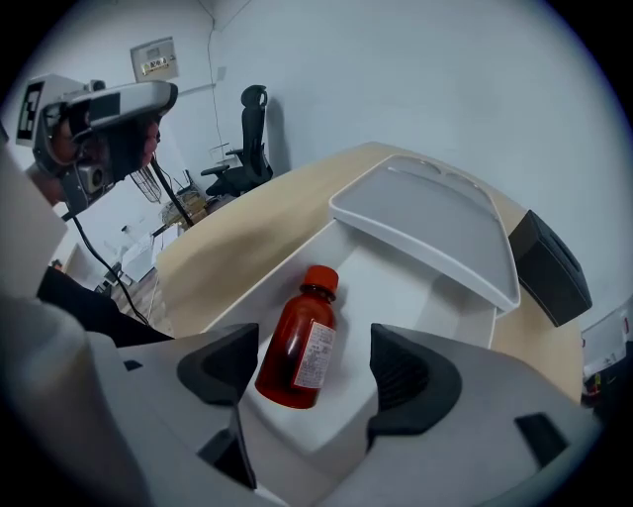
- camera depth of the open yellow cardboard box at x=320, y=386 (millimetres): Not in the image.
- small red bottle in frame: Y.
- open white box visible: Y.
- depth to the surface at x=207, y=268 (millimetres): 199
